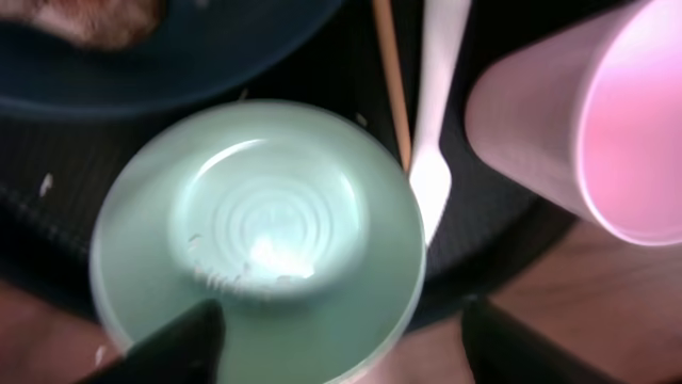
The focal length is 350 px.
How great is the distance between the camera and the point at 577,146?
99mm

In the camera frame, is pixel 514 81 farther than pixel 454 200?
No

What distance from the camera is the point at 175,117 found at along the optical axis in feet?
0.50

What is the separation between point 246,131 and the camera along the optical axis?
13.7cm

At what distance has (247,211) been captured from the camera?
0.525ft

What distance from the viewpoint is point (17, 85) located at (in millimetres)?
106

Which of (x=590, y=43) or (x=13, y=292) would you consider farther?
(x=13, y=292)

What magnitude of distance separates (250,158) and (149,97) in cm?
4.9

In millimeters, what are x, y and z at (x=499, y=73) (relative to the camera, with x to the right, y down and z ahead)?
(68, -52, 150)

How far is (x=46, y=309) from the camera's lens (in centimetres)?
16.5

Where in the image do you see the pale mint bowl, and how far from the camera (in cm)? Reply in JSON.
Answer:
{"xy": [261, 228], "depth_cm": 16.3}

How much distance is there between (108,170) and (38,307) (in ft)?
0.26

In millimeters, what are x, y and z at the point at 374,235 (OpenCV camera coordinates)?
(14, 20, 162)

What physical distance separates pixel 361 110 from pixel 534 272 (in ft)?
0.49

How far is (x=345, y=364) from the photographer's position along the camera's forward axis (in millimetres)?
147

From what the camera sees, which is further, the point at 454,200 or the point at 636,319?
the point at 636,319

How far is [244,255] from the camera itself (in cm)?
16.5

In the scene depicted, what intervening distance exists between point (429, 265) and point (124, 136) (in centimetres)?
16.3
